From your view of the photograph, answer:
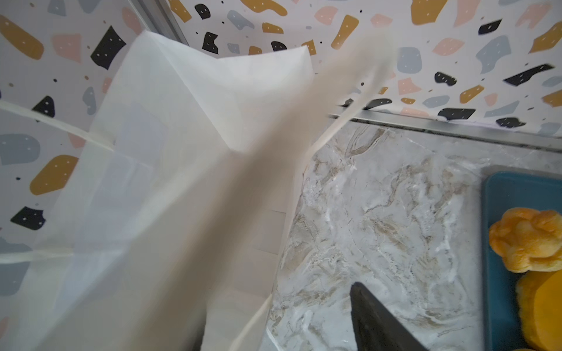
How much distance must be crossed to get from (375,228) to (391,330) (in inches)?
12.37

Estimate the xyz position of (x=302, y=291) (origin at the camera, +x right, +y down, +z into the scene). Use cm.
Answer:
(4.1, 16.8, 33.2)

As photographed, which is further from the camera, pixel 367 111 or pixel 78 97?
pixel 367 111

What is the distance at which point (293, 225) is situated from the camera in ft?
1.180

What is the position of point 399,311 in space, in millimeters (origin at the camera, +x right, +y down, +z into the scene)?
(196, 191, 315)

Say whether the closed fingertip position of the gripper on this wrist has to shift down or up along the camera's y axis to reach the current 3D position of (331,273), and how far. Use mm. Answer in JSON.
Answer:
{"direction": "down", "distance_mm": 91}

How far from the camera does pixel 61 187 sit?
23.7 cm

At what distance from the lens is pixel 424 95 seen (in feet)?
1.187

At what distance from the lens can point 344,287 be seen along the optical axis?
1.077 ft

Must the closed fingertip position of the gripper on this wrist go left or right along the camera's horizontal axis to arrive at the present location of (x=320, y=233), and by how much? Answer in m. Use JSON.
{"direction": "right", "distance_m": 0.078}

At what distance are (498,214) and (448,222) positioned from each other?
3.16 inches

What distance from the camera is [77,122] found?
241mm

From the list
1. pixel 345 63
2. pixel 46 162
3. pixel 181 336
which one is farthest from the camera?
pixel 345 63

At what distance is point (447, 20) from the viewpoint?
24.6cm

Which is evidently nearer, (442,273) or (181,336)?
(181,336)

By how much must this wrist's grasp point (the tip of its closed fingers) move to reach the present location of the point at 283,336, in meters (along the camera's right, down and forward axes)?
(0.010, 0.179, 0.225)

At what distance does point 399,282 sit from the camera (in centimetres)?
32.4

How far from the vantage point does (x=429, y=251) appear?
1.089 feet

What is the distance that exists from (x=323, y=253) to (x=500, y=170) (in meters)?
0.352

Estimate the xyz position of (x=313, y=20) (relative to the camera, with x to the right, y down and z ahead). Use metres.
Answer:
(0.050, -0.218, 0.277)

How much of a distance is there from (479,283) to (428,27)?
0.369 meters

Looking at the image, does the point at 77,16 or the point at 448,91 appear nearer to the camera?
the point at 77,16

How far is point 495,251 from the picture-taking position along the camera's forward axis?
30.7 centimetres

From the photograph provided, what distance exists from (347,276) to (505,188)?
0.314 m

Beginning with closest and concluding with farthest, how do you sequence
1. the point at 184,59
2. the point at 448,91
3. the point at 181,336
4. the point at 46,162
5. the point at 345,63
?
1. the point at 181,336
2. the point at 184,59
3. the point at 46,162
4. the point at 345,63
5. the point at 448,91

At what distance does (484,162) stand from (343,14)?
1.160 feet

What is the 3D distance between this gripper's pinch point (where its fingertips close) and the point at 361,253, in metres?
0.291
